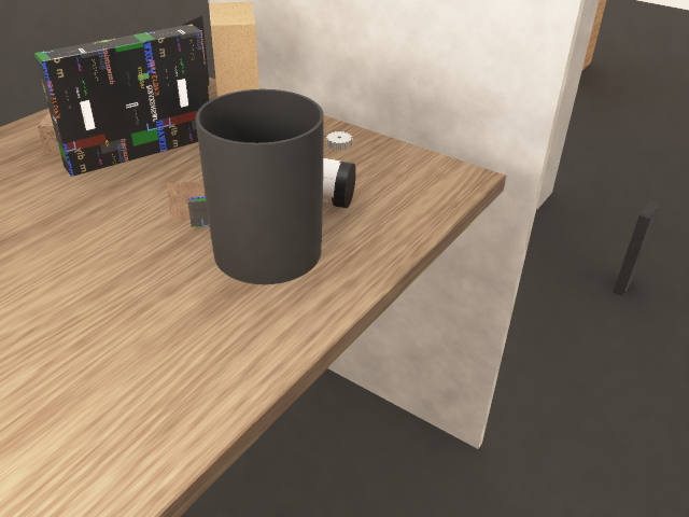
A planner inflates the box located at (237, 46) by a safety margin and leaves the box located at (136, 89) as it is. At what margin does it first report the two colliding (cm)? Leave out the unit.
2.6
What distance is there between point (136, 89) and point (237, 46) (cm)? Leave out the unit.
17.4
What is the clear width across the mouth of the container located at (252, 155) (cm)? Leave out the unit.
13.3
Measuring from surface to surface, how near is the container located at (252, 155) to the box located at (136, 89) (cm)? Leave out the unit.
24.5
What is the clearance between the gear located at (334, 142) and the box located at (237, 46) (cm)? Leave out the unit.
12.3
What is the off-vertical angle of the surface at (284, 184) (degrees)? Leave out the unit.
0
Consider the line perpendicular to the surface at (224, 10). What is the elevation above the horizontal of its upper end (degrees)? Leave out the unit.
90
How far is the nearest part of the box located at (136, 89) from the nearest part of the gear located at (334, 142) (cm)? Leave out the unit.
18.4
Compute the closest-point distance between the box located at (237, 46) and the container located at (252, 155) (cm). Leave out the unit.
28.3
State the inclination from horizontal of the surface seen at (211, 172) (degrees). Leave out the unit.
89
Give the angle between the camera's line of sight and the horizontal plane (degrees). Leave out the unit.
37
